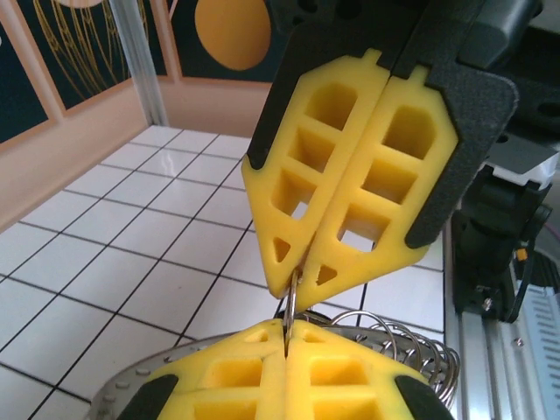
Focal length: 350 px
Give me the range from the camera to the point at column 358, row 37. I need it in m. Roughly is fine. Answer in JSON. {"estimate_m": 0.08}
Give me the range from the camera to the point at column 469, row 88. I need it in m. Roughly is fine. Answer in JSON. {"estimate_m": 0.08}
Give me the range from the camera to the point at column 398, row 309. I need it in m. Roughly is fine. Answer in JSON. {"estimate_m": 0.44}
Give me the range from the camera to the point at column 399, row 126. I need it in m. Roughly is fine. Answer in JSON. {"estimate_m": 0.09}
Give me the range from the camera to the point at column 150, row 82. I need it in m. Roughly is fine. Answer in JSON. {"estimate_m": 0.87}
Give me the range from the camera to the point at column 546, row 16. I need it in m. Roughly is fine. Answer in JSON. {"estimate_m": 0.08}
